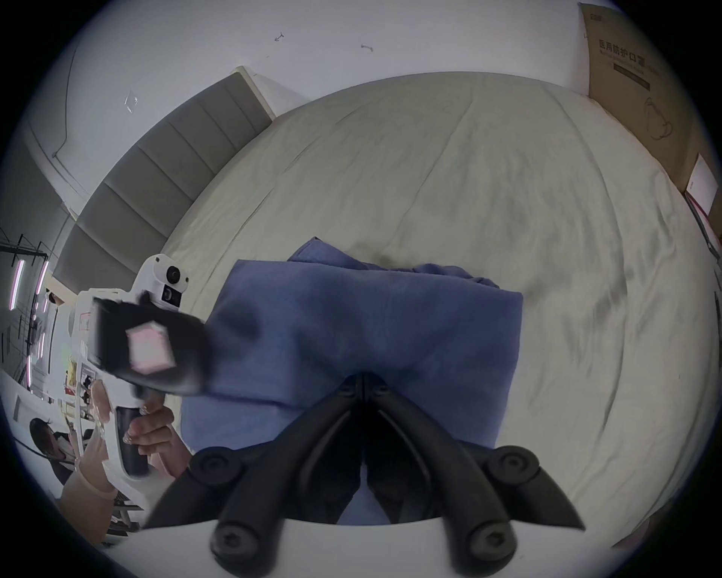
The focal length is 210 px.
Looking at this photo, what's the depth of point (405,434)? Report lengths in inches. 2.4
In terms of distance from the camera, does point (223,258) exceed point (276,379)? Yes
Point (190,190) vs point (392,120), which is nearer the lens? point (392,120)
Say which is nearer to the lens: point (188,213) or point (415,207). point (415,207)
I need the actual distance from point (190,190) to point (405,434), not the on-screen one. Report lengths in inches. 36.2
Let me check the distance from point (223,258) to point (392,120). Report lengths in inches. 14.5
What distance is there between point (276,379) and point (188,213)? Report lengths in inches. 28.3
